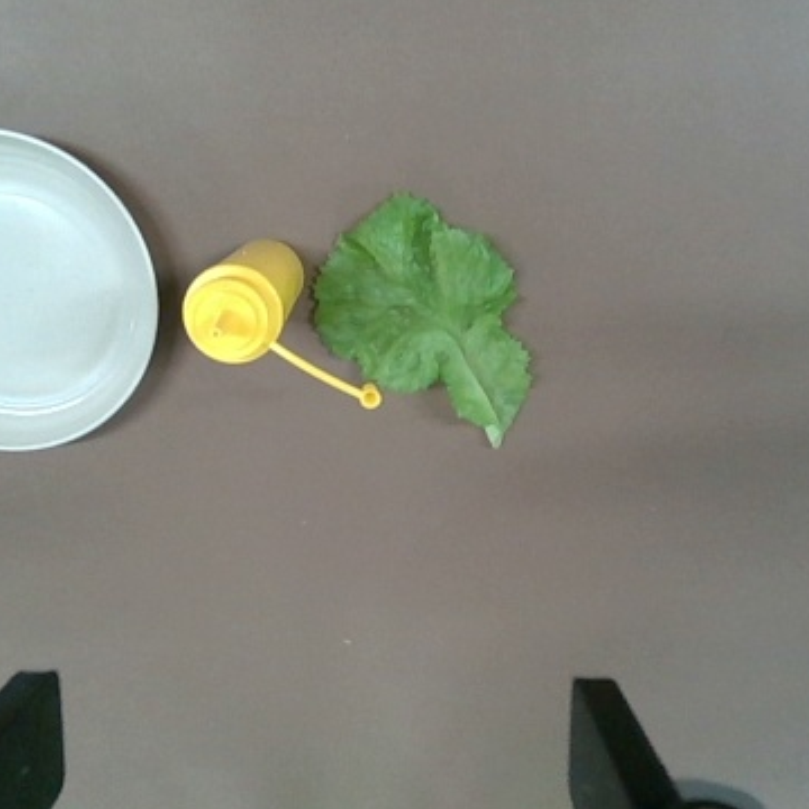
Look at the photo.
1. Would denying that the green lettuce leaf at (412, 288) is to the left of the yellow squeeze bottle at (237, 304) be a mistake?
no
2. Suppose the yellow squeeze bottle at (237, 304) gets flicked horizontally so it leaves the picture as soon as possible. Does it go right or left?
left
